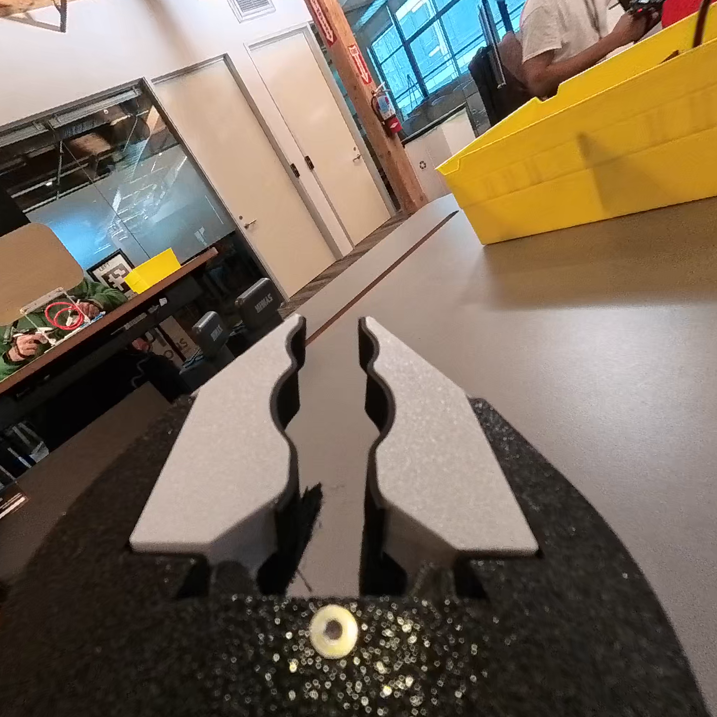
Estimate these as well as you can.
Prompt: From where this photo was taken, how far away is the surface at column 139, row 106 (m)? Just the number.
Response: 3.470

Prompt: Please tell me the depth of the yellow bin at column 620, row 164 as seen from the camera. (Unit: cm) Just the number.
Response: 33.5

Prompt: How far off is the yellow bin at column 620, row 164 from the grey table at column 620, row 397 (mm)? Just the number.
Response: 238

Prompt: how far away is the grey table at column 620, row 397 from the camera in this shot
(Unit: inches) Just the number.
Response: 7.8

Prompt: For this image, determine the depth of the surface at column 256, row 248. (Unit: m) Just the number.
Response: 4.093

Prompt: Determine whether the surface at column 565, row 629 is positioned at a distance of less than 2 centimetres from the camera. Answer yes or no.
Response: no

